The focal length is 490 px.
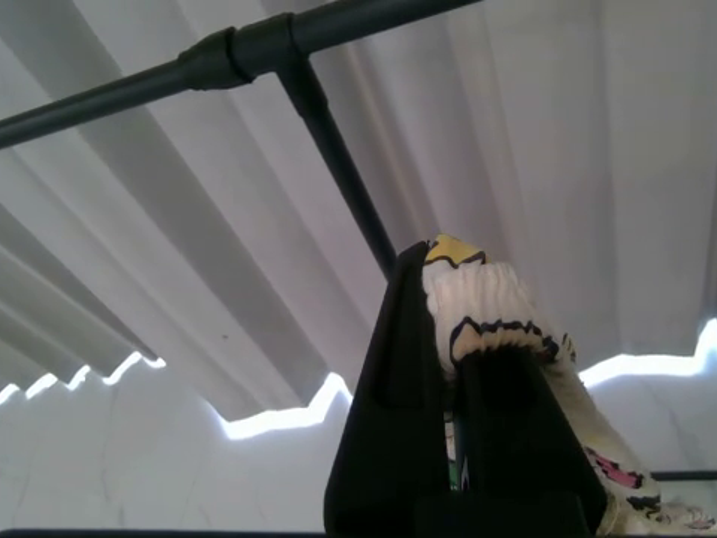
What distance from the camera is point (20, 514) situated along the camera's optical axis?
1.616m

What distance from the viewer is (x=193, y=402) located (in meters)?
1.634

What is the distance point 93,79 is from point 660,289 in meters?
1.134

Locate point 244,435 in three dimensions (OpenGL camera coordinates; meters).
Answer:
(-0.342, -0.505, -1.493)

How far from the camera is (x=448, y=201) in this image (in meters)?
0.938

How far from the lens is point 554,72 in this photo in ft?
2.301

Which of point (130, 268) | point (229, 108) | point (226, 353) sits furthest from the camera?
point (226, 353)

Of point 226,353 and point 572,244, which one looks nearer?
point 572,244

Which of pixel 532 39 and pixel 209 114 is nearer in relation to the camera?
pixel 532 39

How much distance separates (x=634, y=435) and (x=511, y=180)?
2.250 feet

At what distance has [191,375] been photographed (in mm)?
1336

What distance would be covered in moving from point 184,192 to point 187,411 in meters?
0.923

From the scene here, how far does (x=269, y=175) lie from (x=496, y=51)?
0.452 meters

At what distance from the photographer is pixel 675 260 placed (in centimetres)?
91.3

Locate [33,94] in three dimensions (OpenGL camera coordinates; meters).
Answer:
(-0.522, 0.281, -0.818)

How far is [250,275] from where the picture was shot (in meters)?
1.141

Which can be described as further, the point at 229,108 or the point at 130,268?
the point at 130,268

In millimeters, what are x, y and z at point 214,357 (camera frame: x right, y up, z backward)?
(-371, -232, -1291)

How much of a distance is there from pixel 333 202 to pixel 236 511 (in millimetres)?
943

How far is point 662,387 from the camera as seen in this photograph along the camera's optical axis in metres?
1.117

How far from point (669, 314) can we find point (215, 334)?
106.1 centimetres

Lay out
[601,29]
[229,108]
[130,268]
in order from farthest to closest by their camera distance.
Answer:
[130,268]
[229,108]
[601,29]

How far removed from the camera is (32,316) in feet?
5.123
